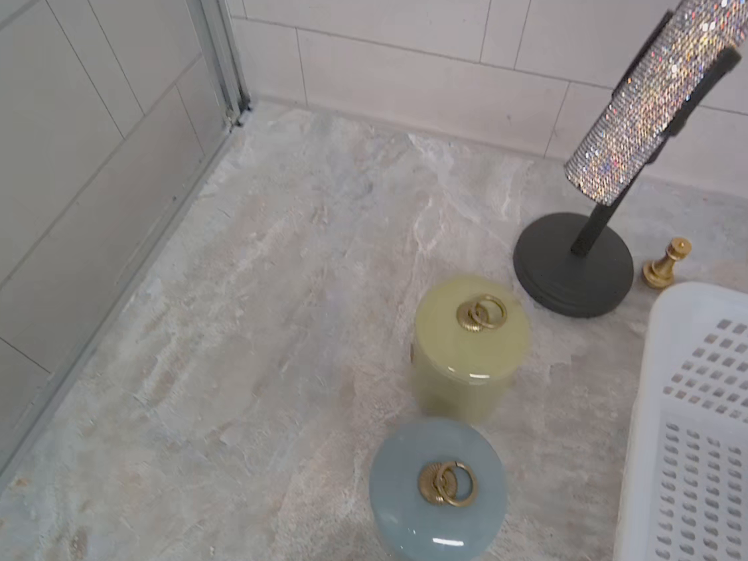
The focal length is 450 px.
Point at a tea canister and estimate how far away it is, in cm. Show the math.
Location: (471, 338)
Opposite edges: (414, 337), (523, 359)
Span in pixels = √((523 − 414)² + (359 − 337)²) = 111 px
True span ≈ 7.2 cm
Distance = focal length × true span ÷ span in pixels = 450 × 7.2 ÷ 111 = 29.2 cm
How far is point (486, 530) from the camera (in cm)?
23.8
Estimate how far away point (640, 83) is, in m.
0.26
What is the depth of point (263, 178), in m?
0.48
